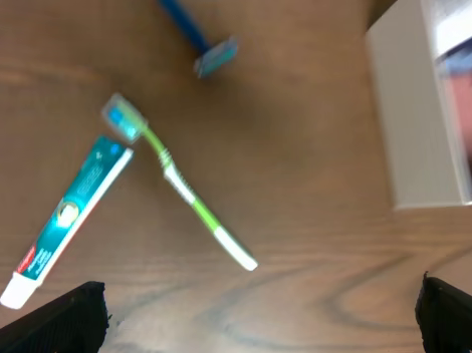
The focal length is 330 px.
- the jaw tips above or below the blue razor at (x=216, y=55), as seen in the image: below
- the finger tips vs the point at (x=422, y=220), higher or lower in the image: lower
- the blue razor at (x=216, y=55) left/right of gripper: left
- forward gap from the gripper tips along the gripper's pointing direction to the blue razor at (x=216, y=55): 25 centimetres
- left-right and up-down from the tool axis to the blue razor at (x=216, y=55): left by 4 centimetres, up by 4 centimetres
